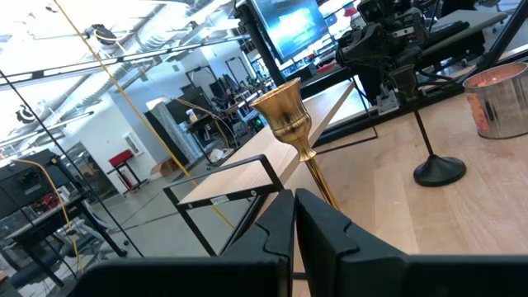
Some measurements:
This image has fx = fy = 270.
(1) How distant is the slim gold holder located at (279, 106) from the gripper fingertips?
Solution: 2.3 inches
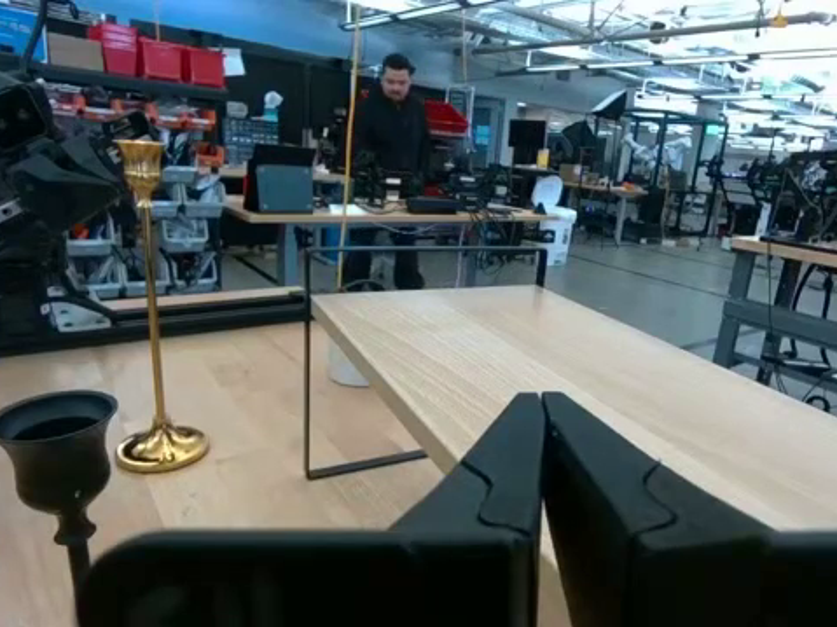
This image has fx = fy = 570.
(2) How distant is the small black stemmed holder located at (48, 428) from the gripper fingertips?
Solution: 6.4 inches
